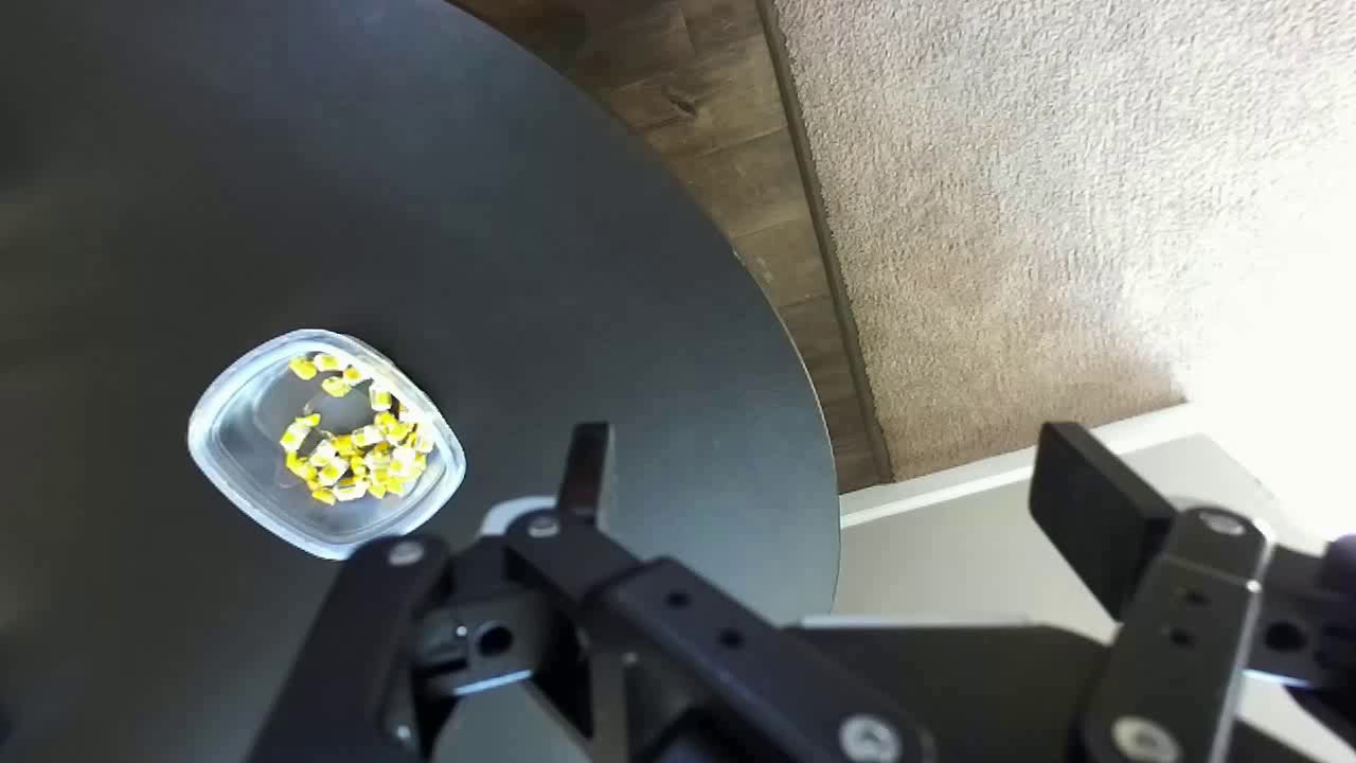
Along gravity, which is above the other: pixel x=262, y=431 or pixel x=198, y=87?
pixel x=262, y=431

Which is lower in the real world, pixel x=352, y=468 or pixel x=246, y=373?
pixel x=352, y=468

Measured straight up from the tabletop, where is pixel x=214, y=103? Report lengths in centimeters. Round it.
0 cm

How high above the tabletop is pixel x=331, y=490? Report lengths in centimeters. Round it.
3 cm

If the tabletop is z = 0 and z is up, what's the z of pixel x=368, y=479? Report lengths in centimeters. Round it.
2 cm

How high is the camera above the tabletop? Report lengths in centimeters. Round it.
55 cm

